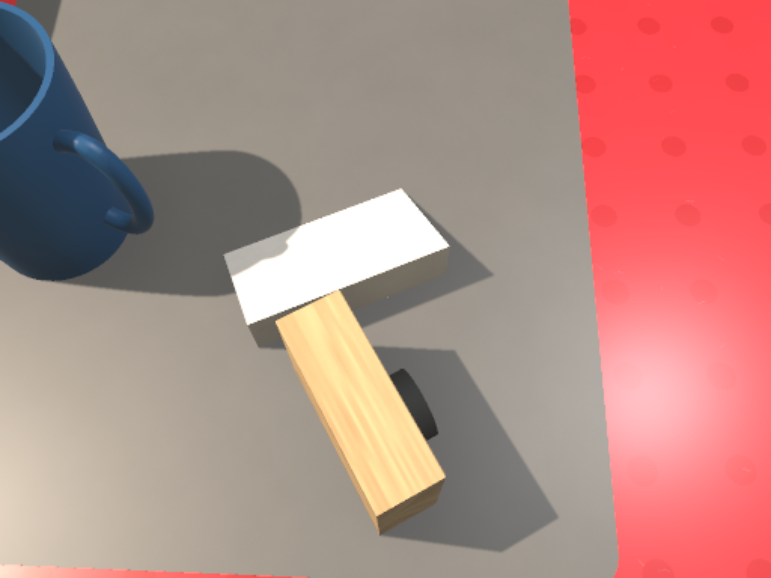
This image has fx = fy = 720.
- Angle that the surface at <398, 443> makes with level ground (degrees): 0°
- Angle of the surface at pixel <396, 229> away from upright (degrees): 62°
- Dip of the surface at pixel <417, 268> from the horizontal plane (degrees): 90°
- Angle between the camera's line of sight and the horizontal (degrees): 65°
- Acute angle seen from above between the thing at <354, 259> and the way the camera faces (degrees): 68°
